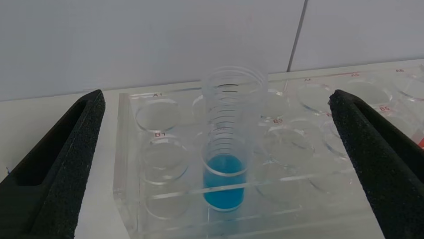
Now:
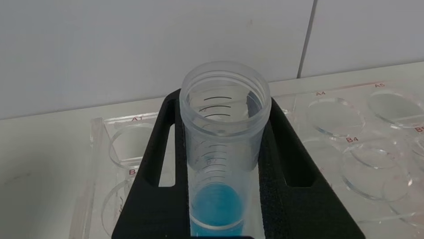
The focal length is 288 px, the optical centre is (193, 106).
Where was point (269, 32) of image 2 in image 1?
[265, 26]
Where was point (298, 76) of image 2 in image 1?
[288, 70]
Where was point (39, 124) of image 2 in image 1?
[58, 101]
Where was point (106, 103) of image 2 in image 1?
[119, 85]
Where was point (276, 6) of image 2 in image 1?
[271, 4]
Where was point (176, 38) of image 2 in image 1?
[186, 28]
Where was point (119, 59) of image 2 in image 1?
[136, 44]
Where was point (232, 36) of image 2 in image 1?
[234, 29]
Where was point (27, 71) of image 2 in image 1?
[53, 52]
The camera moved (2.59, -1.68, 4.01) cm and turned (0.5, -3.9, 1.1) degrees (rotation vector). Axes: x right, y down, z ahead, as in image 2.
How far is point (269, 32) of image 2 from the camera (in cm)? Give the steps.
In image 1: (265, 26)
Lens distortion: small
With the camera's turn undone = (265, 26) rotated by (-0.5, 3.9, -1.1) degrees = (284, 26)
Parallax in x = 284 − 269 = 15 px
Pixels from centre = 284 − 193 = 91 px
Depth = (focal length × move right − pixels from centre × move ahead) ÷ parallax = (288 × 2.59 − 91 × 4.01) ÷ 15 = (745.92 − 364.91) ÷ 15 = 381.01 ÷ 15 = 25.4 cm
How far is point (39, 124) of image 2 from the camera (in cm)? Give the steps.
In image 1: (58, 101)
Lens distortion: small
With the camera's turn undone = (58, 101) rotated by (-0.5, 3.9, -1.1) degrees = (81, 106)
Parallax in x = 81 − 39 = 42 px
Pixels from centre = 81 − 193 = -112 px
Depth = (focal length × move right − pixels from centre × move ahead) ÷ parallax = (288 × 2.59 − (-112) × 4.01) ÷ 42 = (745.92 − (-449.12)) ÷ 42 = 1195.04 ÷ 42 = 28.5 cm
